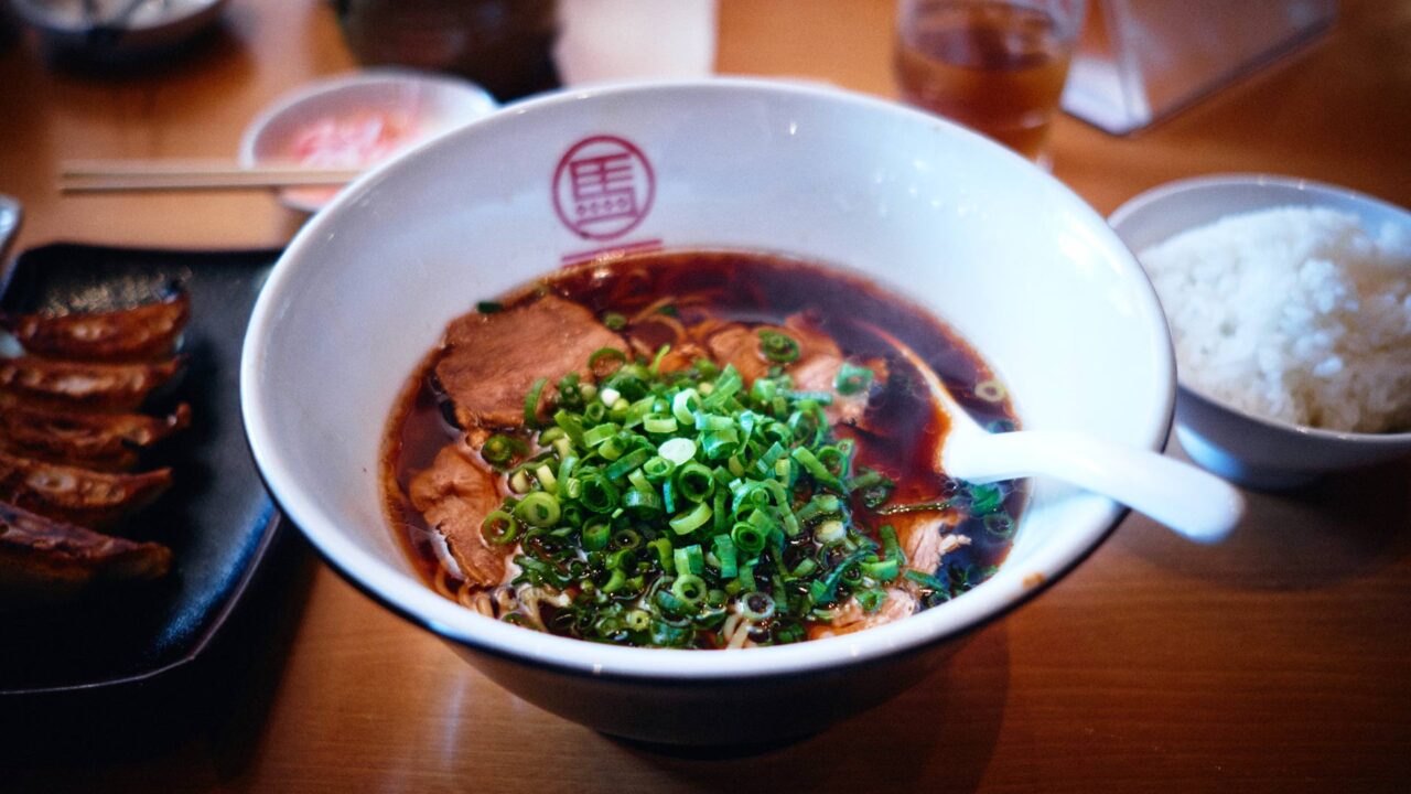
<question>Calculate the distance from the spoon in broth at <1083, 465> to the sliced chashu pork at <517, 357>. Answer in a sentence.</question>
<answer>The actual distance between the spoon in broth at <1083, 465> and the sliced chashu pork at <517, 357> is close to 16.2 cm.</answer>
